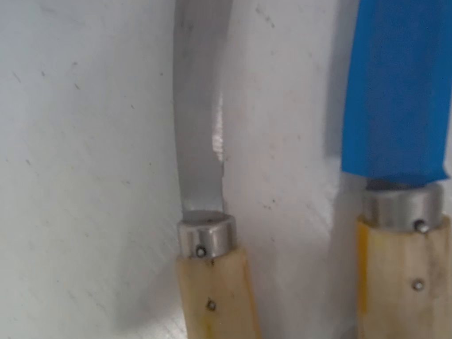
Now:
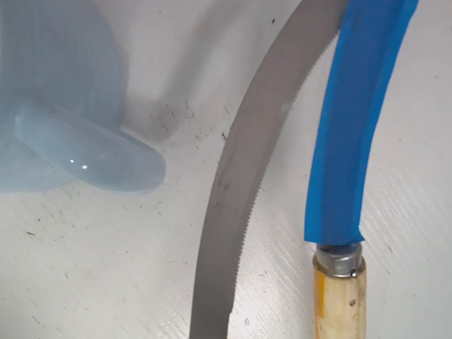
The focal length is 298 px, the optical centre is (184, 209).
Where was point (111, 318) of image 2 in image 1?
[16, 276]
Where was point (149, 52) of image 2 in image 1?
out of view
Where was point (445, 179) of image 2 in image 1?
out of view
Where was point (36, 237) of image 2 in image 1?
out of view
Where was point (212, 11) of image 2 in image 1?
out of view
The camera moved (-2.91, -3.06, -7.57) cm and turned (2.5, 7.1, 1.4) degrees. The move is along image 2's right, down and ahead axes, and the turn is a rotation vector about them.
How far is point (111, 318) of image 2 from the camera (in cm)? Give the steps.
Match in image 1: (16, 276)
Lens distortion: small, but non-square pixels can throw off triangulation
Depth by eye ≈ 17.2 cm
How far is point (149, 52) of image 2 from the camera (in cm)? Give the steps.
Match in image 1: out of view, so can't triangulate
Depth by eye ≈ 14.8 cm
